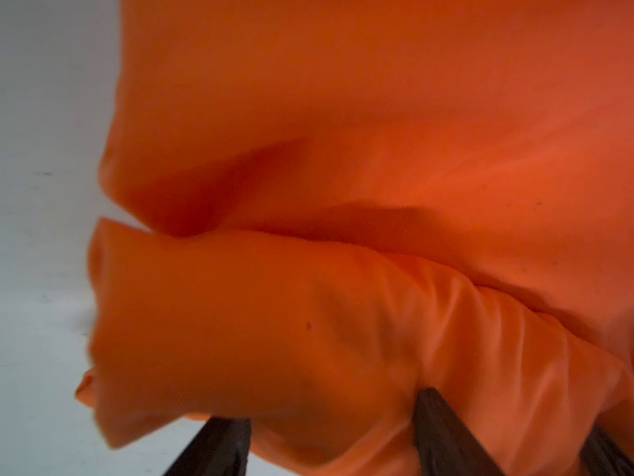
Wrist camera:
Question: Work out how far the point at [539, 232] is from the point at [599, 63]. (in meters)
Answer: about 0.046 m

Question: need distance the point at [82, 275] to the point at [396, 435]
(in meters)
Answer: about 0.112 m

Question: How far into the scene is the point at [503, 34], counting from the camera in meters?
Answer: about 0.064 m

Question: Is the point at [599, 63] farther from the camera than the point at [396, 435]? (yes/no)
Answer: no

Question: Check if the point at [431, 139] is closer to camera than the point at [82, 275]. (yes/no)
Answer: yes

Question: Estimate depth: the point at [393, 387]. (in meters)
Answer: about 0.089 m

